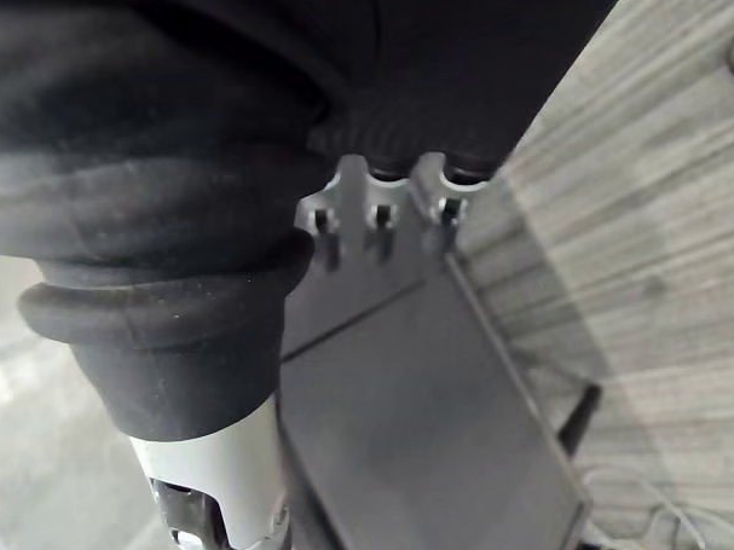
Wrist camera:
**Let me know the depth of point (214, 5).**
Roughly 3.6 cm from the viewpoint.

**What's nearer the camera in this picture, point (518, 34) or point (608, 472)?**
Point (518, 34), it seems.

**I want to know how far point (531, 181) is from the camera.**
Around 62.9 cm.

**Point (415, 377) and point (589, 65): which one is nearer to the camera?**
Point (415, 377).

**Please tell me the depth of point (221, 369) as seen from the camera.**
Around 6.1 cm.

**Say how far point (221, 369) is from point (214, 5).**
I'd say 5.0 cm.

